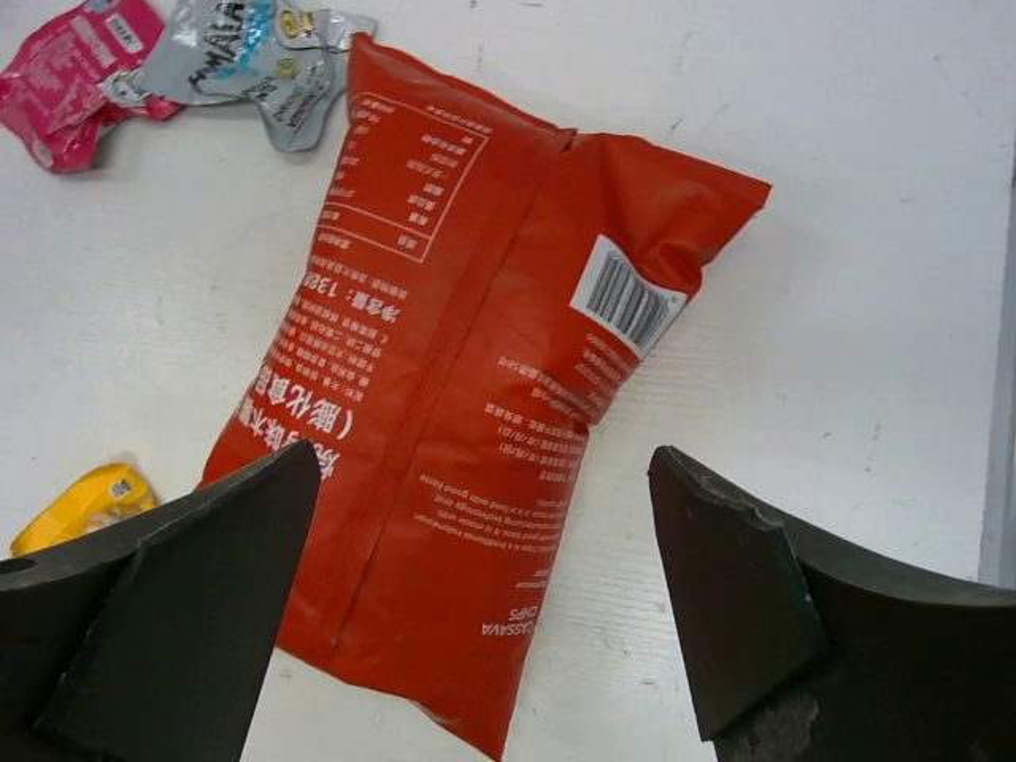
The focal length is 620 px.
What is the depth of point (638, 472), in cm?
30.6
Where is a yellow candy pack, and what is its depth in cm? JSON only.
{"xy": [111, 492], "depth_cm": 30.7}
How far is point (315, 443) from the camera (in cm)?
22.5
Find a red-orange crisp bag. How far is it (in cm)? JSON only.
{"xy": [505, 257], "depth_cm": 22.1}
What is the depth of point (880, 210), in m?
0.304
